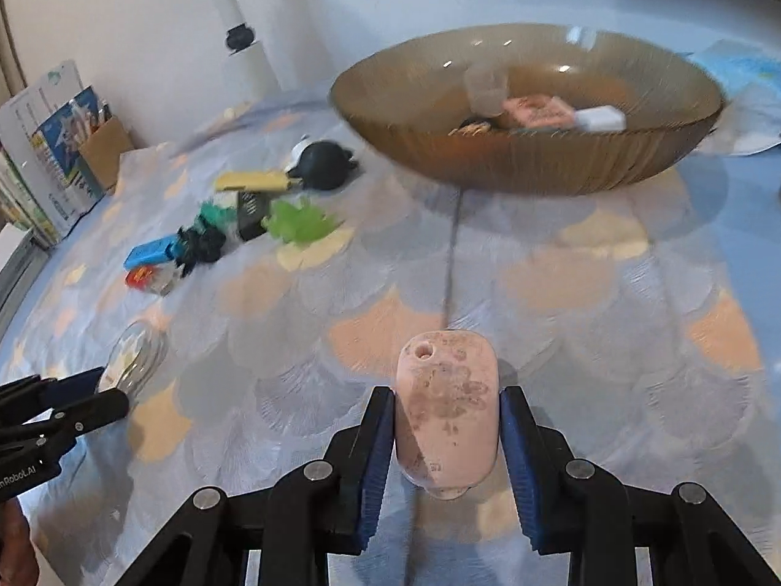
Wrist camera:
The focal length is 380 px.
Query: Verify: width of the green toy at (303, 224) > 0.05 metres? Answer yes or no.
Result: no
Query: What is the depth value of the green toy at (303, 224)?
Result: 0.221 metres
